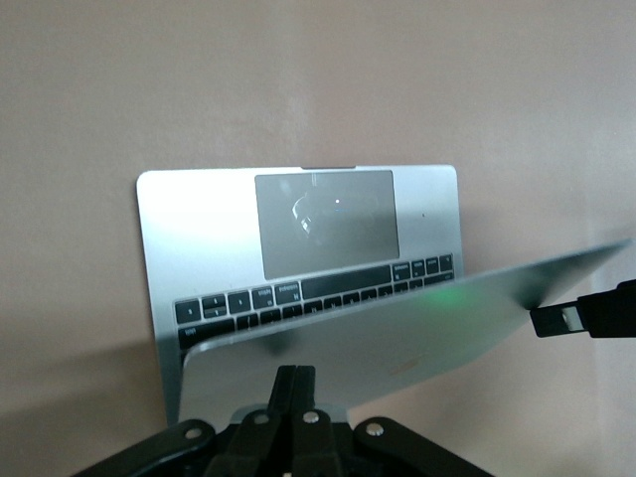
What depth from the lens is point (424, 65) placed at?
0.39 metres

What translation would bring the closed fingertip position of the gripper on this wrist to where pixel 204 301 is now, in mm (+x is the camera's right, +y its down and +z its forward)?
(-76, -19, 119)

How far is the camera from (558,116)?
0.50 metres

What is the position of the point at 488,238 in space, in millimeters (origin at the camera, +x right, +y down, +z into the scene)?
(191, -4, 438)

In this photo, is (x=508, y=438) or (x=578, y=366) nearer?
(x=508, y=438)

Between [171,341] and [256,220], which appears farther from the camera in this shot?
[256,220]

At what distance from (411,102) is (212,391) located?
31.9 cm

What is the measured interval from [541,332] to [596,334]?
4.9cm

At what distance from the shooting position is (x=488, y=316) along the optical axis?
1.049 feet

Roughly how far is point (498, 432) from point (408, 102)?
38.8cm

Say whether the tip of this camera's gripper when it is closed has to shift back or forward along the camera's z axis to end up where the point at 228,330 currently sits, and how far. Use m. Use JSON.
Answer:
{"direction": "forward", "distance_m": 0.127}

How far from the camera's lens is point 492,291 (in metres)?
0.27

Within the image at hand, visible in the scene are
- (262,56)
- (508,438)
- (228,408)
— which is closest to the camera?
(228,408)

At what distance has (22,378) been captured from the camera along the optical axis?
23.7 centimetres

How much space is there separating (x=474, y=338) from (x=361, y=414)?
0.421 ft

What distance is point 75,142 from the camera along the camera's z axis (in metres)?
0.25

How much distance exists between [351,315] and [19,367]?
209 millimetres

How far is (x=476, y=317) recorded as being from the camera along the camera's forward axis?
12.05 inches

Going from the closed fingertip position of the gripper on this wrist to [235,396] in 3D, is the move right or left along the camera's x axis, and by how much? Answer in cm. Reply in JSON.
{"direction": "left", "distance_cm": 4.0}

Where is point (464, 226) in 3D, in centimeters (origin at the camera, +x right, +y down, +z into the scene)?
(15.6, -1.8, 41.9)

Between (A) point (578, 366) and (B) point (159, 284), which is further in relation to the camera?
(A) point (578, 366)

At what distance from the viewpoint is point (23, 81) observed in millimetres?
236

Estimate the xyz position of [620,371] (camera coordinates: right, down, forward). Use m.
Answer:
(0.457, 0.196, 0.583)

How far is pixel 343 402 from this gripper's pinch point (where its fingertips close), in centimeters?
19.6

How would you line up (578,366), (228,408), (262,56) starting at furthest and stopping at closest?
(578,366), (262,56), (228,408)

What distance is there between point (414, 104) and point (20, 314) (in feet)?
1.20

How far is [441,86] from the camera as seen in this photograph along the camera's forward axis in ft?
1.32
